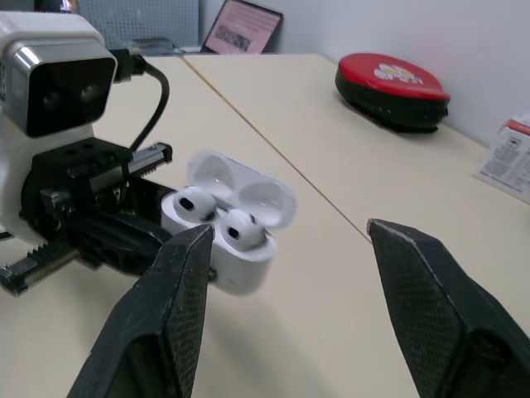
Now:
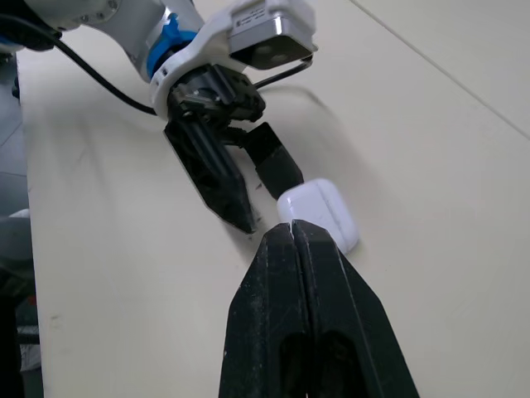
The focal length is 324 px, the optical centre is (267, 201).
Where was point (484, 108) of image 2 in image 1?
hidden
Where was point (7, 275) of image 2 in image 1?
out of view
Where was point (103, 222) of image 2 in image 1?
out of view
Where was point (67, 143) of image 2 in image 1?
out of view
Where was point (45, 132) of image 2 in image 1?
out of view
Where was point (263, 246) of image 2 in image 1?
on the gripper
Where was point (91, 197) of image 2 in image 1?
out of view
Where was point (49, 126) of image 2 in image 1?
out of view
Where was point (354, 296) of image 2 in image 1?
on the gripper
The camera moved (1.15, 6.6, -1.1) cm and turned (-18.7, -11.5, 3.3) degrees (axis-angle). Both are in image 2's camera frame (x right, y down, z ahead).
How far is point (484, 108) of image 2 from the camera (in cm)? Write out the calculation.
Match in image 1: hidden, so can't triangulate
Depth ≈ 27.7 cm
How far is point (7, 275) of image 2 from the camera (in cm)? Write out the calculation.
Match in image 1: out of view, so can't triangulate
Depth ≈ 35.0 cm
